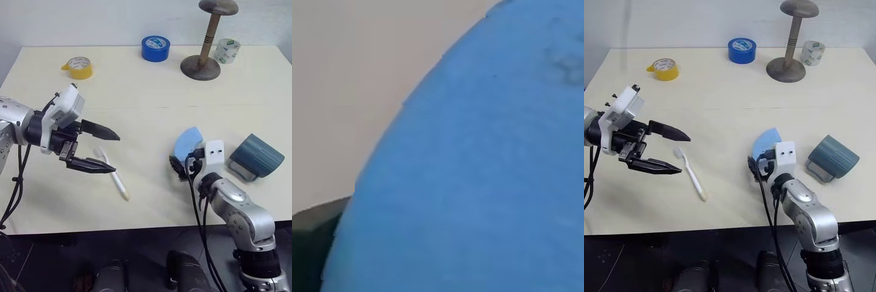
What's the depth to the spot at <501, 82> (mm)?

Approximately 86 mm.

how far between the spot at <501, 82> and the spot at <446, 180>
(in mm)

I'd say 19 mm.

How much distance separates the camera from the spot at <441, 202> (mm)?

It's about 76 mm away.

